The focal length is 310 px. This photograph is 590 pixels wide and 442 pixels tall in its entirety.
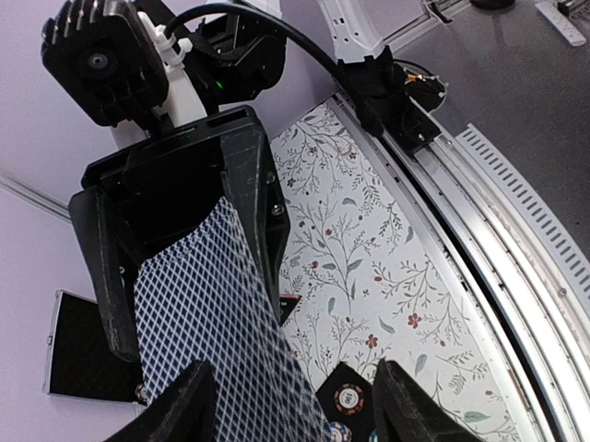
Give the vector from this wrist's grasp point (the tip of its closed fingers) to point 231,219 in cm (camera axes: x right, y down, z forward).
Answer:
(-2.2, -5.1, 1.7)

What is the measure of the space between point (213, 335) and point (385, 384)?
56 millimetres

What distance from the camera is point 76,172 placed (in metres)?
0.647

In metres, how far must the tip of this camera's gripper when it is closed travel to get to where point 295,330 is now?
0.381

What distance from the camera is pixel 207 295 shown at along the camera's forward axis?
0.103 metres

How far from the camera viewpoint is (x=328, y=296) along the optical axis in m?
0.452

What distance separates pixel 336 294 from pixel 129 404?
557 mm

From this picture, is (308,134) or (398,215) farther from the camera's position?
(308,134)

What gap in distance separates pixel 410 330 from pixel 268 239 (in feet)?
0.990

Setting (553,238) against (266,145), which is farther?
(553,238)

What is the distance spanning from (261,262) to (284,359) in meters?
0.034

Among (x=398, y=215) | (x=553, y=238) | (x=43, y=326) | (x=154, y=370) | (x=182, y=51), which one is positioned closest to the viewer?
(x=154, y=370)

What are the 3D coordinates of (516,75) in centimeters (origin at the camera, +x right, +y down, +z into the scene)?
(38.5, -24.5, 40.8)

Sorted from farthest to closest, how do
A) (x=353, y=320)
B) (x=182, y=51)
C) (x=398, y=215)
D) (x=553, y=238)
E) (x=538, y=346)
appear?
(x=398, y=215), (x=353, y=320), (x=553, y=238), (x=538, y=346), (x=182, y=51)

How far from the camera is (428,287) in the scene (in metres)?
0.376

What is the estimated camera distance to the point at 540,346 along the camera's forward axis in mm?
261

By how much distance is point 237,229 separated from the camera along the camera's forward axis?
0.106 meters

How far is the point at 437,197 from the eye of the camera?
0.419 m

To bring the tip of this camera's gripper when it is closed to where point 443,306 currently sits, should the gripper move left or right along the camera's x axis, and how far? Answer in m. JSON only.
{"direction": "right", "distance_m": 0.190}

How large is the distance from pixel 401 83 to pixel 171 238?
1.322ft

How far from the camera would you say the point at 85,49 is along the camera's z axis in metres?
0.077

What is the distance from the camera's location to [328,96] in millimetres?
667

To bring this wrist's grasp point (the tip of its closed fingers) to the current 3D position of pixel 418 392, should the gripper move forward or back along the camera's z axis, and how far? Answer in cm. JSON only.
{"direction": "back", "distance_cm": 2.4}

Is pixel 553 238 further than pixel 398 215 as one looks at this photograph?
No

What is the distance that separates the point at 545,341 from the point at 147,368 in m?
0.389

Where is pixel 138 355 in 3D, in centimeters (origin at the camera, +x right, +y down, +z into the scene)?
(-6.1, 5.5, 10.6)

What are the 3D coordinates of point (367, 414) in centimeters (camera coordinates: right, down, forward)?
(9.6, 25.3, 34.1)
